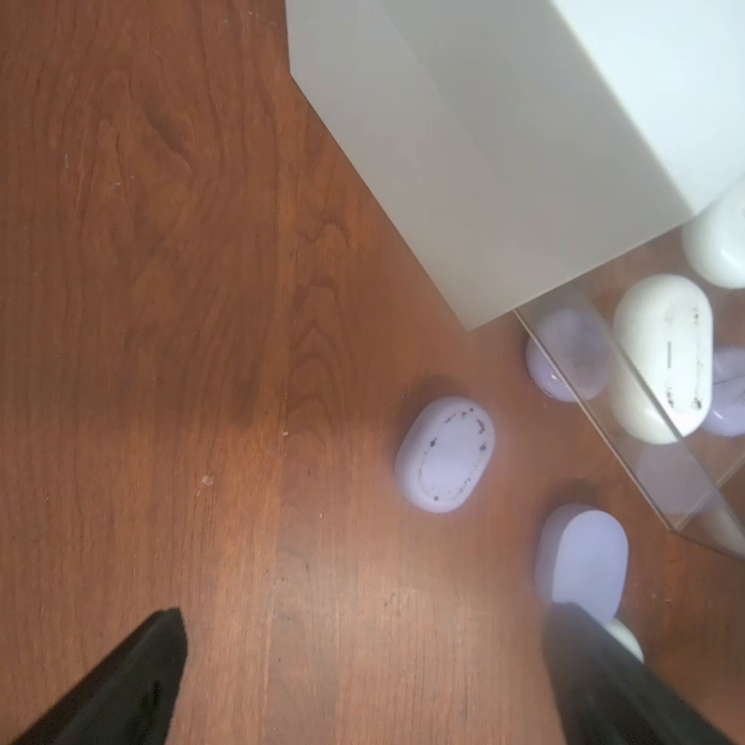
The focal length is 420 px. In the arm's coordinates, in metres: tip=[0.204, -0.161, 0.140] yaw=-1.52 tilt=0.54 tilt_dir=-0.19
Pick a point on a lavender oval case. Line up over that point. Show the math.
Lavender oval case: at (446, 451)
Where the gripper would land: (336, 493)
Gap right in the image ≈ 0.053 m
Gap up in the image ≈ 0.023 m
Image right, in the arm's axes = (cos(yaw), sin(yaw)) = (cos(-1.52), sin(-1.52)) = (0.051, -0.999)
Image up, in the arm's axes = (-sin(yaw), cos(yaw)) = (0.999, 0.051)
Move = gap right × image right + gap up × image up = 0.053 × (0.051, -0.999) + 0.023 × (0.999, 0.051) = (0.026, -0.052) m
Target = tip + move = (0.204, -0.161) + (0.026, -0.052) = (0.230, -0.213) m
Distance to move = √(0.026² + (-0.052)²) = 0.058 m
Lined up already (within 0.02 m)? 0.058 ≥ 0.02, so no
